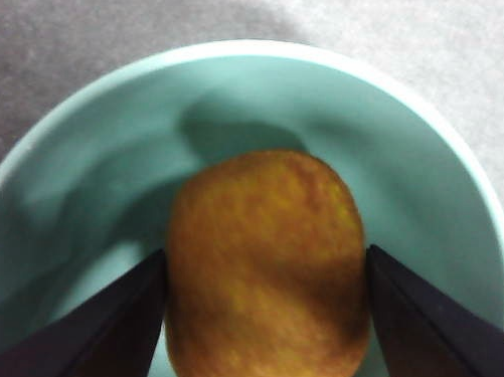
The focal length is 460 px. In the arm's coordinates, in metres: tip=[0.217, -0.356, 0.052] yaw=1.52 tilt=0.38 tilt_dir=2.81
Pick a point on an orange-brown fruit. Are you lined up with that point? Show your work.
Orange-brown fruit: at (267, 261)
Spot straight below the gripper: (272, 261)
Error right in the image ≈ -0.004 m
Error up in the image ≈ 0.005 m
Image right, in the arm's axes = (cos(yaw), sin(yaw)) = (cos(1.52), sin(1.52)) = (0.051, 0.999)
Image up, in the arm's axes = (-sin(yaw), cos(yaw)) = (-0.999, 0.051)
Move = error right × image right + error up × image up = -0.004 × (0.051, 0.999) + 0.005 × (-0.999, 0.051) = (-0.005, -0.004) m
Goal = tip + move = (0.217, -0.356) + (-0.005, -0.004) = (0.212, -0.360) m
Distance to move = √((-0.005)² + (-0.004)²) = 0.006 m
Lined up (within 0.02 m)? 0.006 < 0.02, so yes
